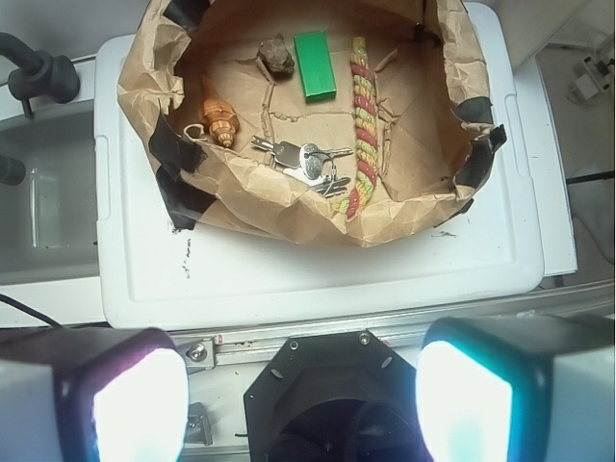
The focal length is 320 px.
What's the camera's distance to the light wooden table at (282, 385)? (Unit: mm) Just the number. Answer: not visible
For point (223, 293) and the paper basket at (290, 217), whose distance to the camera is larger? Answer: point (223, 293)
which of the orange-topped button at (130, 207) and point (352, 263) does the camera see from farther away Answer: not visible
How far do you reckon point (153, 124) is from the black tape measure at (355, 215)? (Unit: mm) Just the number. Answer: not in frame
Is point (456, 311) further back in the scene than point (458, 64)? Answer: yes
